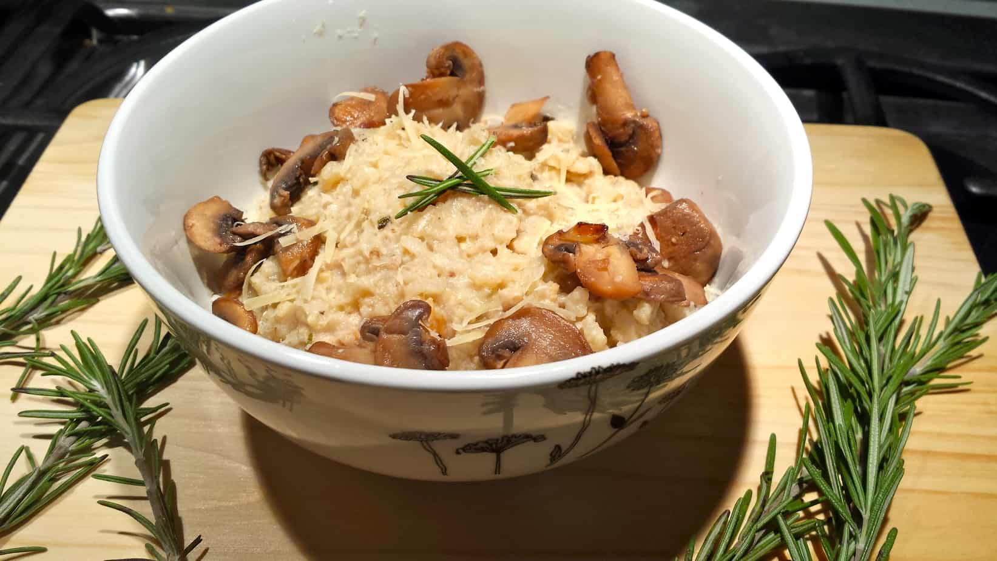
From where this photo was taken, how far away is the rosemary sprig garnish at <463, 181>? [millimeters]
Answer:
214 millimeters, roughly.
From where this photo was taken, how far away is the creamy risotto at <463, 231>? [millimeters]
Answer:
210 millimeters, roughly.
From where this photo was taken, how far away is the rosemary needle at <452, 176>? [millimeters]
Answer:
215 millimeters, roughly.
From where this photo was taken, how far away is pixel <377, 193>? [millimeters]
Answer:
216 millimeters, roughly.
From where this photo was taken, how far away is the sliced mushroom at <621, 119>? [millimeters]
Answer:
245 millimeters, roughly.
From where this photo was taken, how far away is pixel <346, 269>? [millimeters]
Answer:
208 millimeters, roughly.
